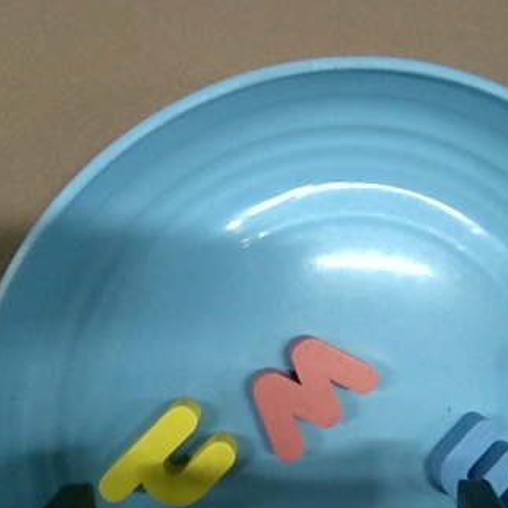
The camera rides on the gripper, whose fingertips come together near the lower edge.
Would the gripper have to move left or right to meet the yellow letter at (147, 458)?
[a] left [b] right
a
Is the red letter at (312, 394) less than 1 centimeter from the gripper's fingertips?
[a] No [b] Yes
a
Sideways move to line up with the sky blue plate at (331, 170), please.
right by 1.5 centimeters
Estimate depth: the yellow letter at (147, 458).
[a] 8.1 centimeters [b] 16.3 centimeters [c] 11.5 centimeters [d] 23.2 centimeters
b
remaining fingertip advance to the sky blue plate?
1.5 centimeters
